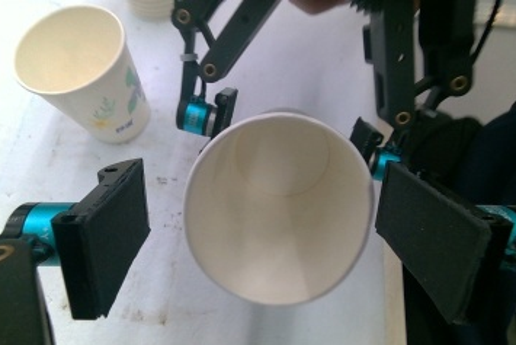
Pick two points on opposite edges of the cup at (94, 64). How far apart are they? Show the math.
True span ~ 6.6 cm
Edges: (63, 111), (122, 26)
Apparent span = sqrt((122 - 63)**2 + (111 - 26)**2) = 103 px
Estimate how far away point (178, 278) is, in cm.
21.4
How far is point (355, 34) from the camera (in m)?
0.286
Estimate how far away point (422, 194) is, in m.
0.083
